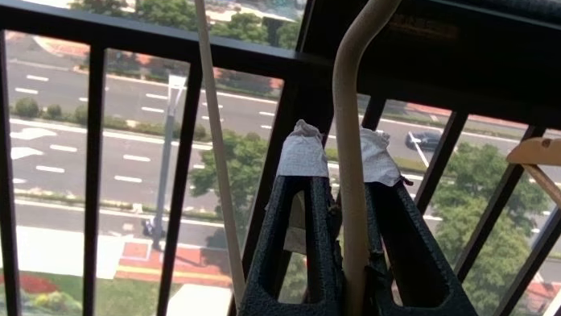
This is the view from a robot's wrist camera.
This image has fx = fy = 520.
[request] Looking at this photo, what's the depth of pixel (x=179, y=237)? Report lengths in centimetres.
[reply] approximately 90.9 centimetres
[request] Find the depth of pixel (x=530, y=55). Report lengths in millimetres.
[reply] approximately 742 millimetres
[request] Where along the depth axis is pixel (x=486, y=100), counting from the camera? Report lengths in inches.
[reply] approximately 30.2 inches
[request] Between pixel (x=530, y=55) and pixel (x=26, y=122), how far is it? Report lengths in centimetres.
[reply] approximately 73.6 centimetres
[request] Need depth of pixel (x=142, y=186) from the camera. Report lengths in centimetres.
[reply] approximately 84.3 centimetres
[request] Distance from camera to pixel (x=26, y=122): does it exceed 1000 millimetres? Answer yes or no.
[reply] no
